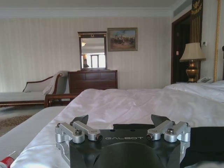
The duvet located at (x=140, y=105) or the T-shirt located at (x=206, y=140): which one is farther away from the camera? The duvet.
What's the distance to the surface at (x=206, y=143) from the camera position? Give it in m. 0.461 m.
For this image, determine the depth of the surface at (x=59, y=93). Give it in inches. 125.1 in.
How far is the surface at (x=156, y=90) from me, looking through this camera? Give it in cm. 162.4 cm.
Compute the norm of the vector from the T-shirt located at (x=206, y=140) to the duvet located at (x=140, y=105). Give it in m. 0.500 m.
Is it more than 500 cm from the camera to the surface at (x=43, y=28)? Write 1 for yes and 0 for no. 0
